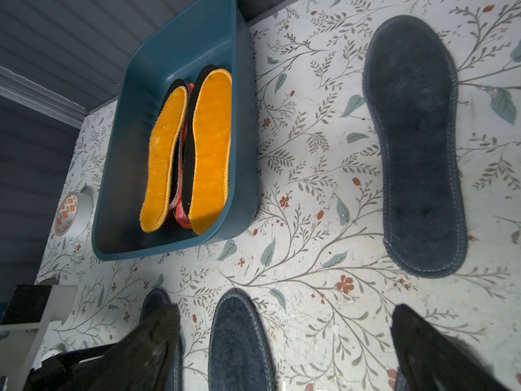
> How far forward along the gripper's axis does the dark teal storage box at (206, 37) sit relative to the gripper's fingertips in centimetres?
37.8 centimeters
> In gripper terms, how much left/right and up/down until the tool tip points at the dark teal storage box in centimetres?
14.0 centimeters to the left, then 14.1 centimeters up
